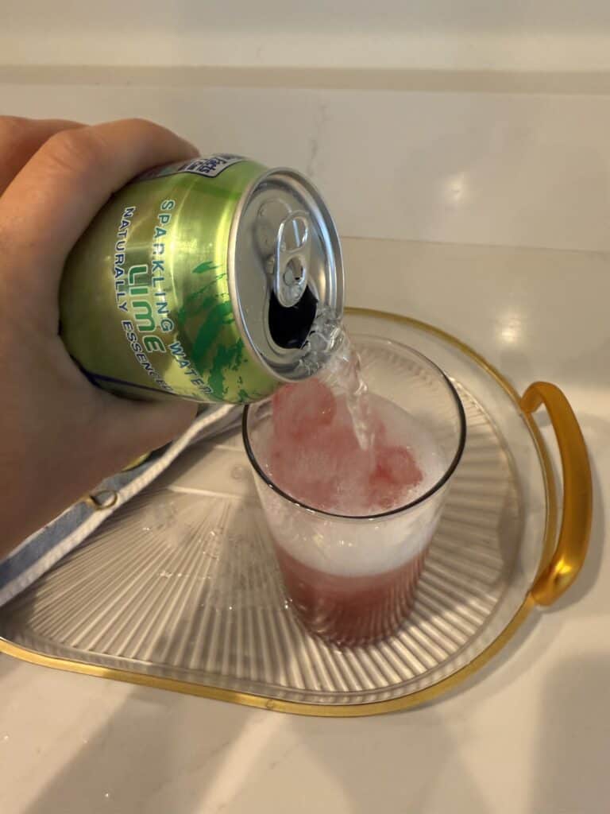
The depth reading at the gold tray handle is 36 cm.
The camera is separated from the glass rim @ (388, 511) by 34 cm.
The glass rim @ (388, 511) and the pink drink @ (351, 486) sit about 2 cm from each other.
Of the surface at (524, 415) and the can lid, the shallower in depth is the can lid.
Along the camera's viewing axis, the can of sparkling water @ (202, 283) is 28 cm out.
